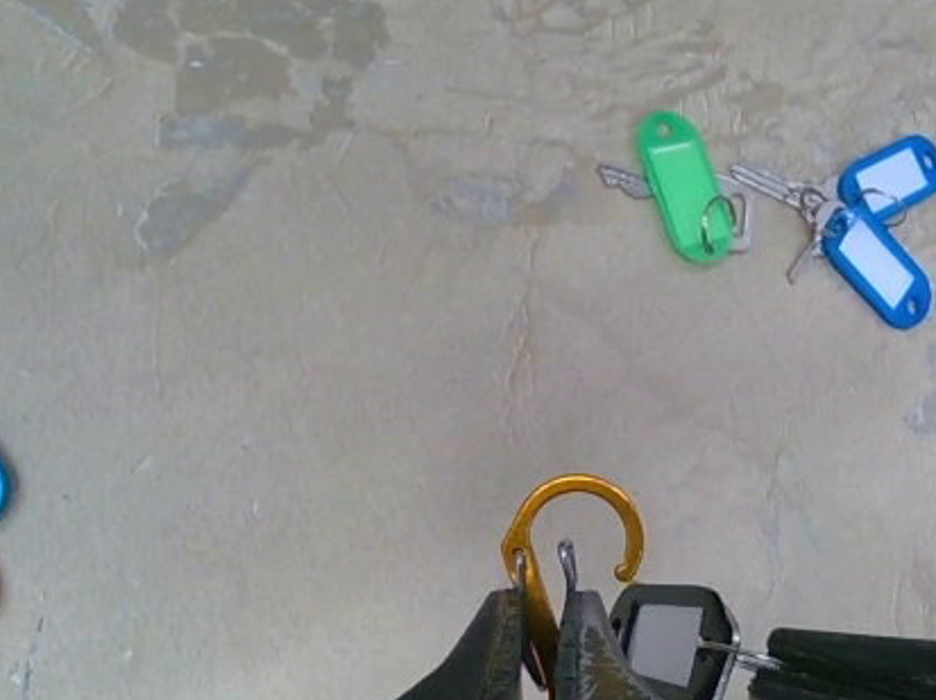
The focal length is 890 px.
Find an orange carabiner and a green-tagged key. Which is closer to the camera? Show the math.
Orange carabiner: at (542, 630), depth ≈ 12.7 cm
Green-tagged key: at (699, 216), depth ≈ 26.9 cm
Depths: 12.7 < 26.9
Answer: orange carabiner
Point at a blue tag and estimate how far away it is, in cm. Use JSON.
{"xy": [860, 245], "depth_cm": 29.1}
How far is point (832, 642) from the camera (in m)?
0.133
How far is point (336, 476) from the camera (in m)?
0.229
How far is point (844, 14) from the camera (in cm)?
30.1
